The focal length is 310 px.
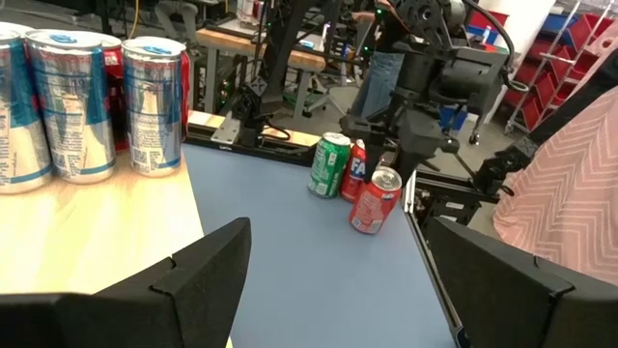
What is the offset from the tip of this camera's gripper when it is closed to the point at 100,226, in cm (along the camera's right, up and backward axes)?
(-19.0, -2.3, -15.4)

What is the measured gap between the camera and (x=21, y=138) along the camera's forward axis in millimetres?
255

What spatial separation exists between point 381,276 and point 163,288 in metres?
0.494

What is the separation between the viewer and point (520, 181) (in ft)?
7.213

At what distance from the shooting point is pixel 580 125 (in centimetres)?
182.0

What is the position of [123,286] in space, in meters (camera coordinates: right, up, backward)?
(-0.037, -0.022, -0.061)

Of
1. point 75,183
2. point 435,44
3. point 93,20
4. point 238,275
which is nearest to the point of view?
point 238,275

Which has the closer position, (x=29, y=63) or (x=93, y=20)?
(x=29, y=63)

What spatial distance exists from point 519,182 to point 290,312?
234.4cm

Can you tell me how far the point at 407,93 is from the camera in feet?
1.525

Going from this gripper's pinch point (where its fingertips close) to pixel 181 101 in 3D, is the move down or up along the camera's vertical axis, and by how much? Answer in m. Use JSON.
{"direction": "up", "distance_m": 0.098}

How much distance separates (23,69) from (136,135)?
3.77 inches

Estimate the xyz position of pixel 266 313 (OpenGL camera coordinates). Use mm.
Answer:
(-63, -185, -423)

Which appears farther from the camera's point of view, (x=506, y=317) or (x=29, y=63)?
(x=29, y=63)

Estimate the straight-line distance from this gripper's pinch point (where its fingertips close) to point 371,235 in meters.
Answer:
0.500

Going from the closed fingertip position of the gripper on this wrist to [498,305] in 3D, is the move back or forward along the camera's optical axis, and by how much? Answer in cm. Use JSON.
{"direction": "back", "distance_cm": 3.6}

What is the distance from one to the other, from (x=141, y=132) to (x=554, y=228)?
2295 millimetres

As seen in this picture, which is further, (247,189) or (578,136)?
(578,136)

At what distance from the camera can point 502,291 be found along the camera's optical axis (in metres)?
0.072

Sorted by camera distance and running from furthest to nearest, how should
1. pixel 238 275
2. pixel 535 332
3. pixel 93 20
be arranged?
pixel 93 20 > pixel 238 275 > pixel 535 332

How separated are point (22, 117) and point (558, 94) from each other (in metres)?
4.599

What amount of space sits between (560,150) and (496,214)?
0.654m

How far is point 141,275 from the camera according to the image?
66 millimetres

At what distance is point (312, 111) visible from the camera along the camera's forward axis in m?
2.905

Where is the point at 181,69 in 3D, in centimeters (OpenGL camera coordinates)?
(-13.0, 10.7, -30.7)

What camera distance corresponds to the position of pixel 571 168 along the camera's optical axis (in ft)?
6.026

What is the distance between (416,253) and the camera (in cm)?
57.4
